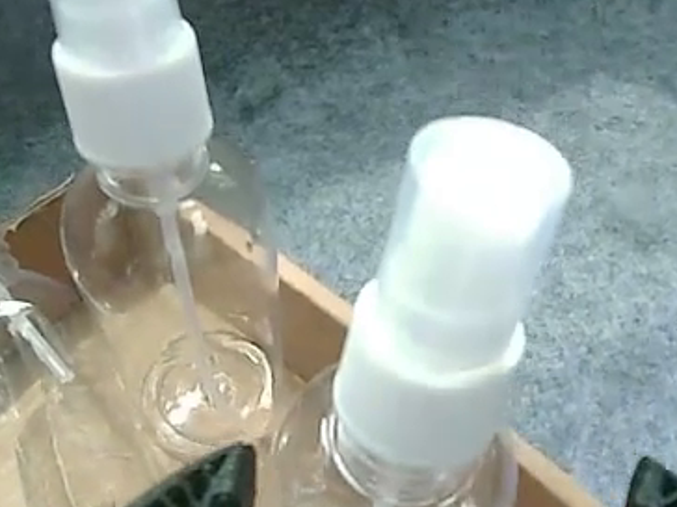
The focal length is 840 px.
**Question:** Which is farther from the spot the photo was taken from, the spot at 315,6 or the spot at 157,281?
**Answer:** spot at 315,6

**Question:** Compute the depth of the spot at 664,195 in camera coordinates. I need it in centimetres. No need to be exact.
**Answer:** 29

**Question:** I'm trying to tell which is farther from the camera, the spot at 536,73 or the spot at 103,396.
**Answer:** spot at 536,73

